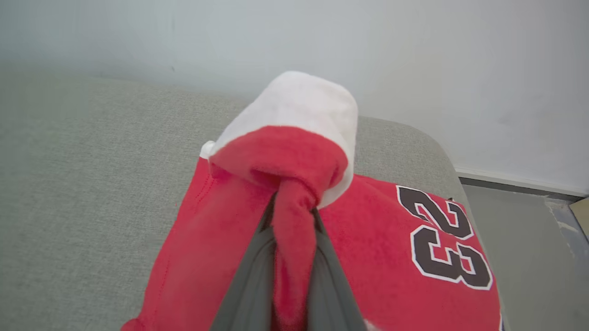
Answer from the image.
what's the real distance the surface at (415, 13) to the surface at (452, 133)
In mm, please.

266

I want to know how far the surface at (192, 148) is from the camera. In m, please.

0.252

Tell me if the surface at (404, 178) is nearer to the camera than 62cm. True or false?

True

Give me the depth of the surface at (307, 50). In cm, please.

38.8

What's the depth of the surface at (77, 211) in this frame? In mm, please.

199

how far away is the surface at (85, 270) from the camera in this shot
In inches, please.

6.8

